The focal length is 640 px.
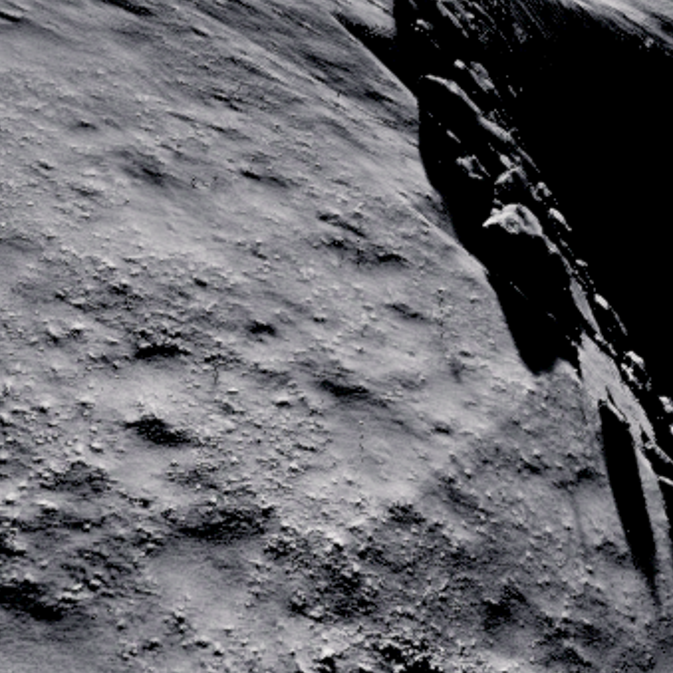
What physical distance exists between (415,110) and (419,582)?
10.9 meters

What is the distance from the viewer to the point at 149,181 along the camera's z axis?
877cm

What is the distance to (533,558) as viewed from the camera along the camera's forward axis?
731cm

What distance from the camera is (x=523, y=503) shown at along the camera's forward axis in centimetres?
772

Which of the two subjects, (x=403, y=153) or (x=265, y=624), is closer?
(x=265, y=624)

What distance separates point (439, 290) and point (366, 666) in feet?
17.6

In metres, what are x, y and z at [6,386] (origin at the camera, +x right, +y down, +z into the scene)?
(-3.14, 0.48, 6.05)

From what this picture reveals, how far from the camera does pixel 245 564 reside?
570 centimetres

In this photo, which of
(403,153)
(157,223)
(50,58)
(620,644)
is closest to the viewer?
(620,644)

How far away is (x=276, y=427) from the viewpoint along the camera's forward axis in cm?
687

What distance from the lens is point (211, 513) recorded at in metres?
5.91

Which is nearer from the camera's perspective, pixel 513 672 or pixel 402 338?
pixel 513 672

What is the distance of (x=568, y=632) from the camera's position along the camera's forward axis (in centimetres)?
698

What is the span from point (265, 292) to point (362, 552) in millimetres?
3528

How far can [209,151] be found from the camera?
31.9ft

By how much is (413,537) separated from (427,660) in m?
1.18

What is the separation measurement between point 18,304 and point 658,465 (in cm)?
890

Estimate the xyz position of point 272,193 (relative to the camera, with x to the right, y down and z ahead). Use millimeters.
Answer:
(-959, -2155, 9631)

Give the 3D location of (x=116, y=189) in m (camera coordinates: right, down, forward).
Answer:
(-2.91, -1.93, 8.41)

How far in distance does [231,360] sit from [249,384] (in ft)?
1.22

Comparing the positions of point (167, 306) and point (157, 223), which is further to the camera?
point (157, 223)

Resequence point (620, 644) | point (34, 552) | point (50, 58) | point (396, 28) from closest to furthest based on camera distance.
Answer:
point (34, 552)
point (620, 644)
point (50, 58)
point (396, 28)

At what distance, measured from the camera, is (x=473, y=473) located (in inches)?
299
